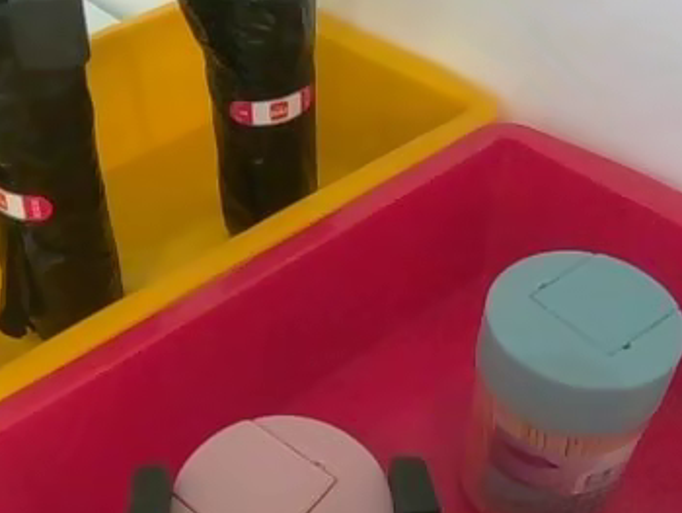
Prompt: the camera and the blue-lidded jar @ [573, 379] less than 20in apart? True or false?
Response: True

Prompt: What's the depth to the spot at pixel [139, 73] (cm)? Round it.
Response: It's roughly 38cm from the lens.

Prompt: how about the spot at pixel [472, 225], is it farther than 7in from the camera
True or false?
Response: True

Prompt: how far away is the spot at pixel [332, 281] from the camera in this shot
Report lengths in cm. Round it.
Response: Close to 26cm.

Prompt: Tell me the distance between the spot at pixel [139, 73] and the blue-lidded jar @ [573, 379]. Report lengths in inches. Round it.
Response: roughly 11in

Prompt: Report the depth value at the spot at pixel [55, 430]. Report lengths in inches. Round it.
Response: Roughly 8in.

